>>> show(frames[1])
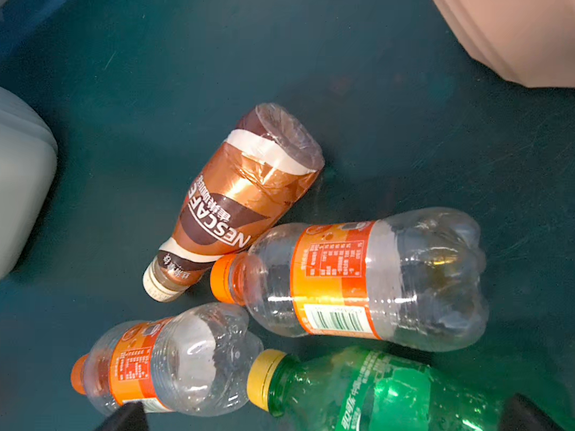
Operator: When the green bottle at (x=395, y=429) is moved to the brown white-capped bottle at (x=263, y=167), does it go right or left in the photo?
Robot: left
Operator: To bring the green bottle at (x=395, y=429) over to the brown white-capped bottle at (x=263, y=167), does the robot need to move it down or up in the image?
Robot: up
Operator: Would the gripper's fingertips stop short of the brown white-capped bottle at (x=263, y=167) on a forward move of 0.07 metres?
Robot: Yes
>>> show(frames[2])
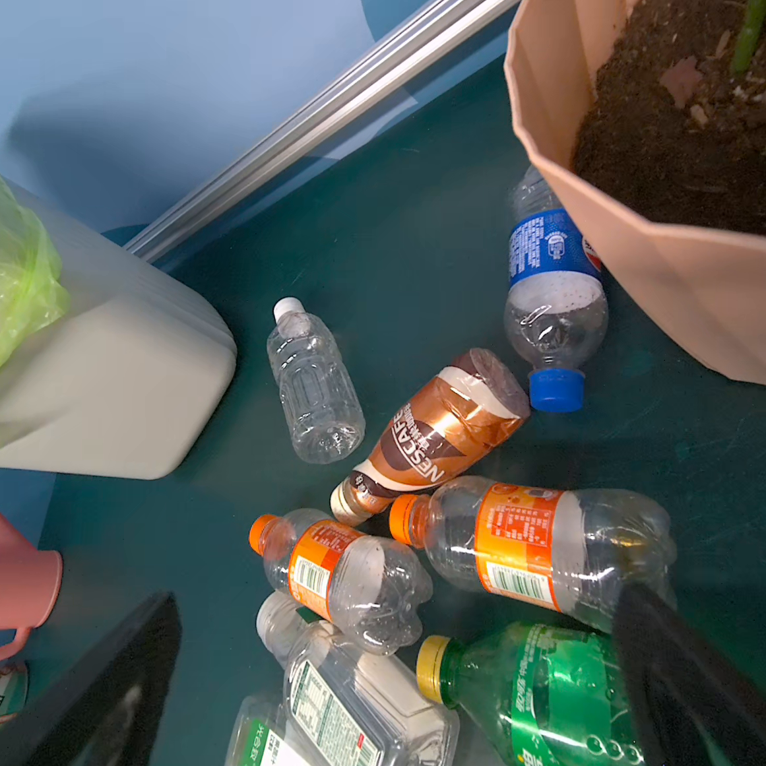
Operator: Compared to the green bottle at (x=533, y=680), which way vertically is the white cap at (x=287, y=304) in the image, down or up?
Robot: up
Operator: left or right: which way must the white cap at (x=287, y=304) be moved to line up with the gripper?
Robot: right
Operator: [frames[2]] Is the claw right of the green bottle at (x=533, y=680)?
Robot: No
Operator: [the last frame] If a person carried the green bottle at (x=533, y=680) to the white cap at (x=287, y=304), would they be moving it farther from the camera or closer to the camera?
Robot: farther
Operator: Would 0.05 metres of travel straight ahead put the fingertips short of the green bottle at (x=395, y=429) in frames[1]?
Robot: No
